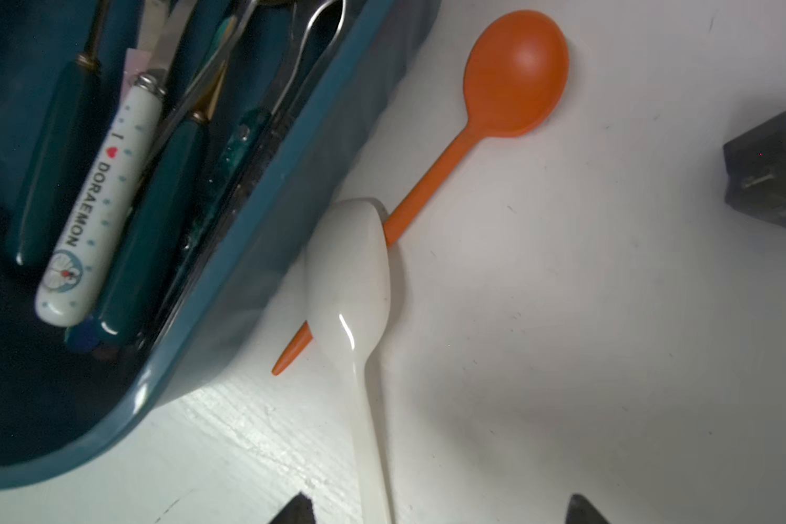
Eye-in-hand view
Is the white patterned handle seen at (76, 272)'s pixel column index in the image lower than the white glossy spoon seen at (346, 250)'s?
yes
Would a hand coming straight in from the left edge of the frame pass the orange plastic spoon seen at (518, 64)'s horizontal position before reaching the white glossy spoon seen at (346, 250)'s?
no
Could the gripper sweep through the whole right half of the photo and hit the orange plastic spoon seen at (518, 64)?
yes
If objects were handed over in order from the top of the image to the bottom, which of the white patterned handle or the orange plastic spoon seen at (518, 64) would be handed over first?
the orange plastic spoon
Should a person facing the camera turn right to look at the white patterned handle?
yes
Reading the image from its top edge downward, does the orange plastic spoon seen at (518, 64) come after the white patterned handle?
no
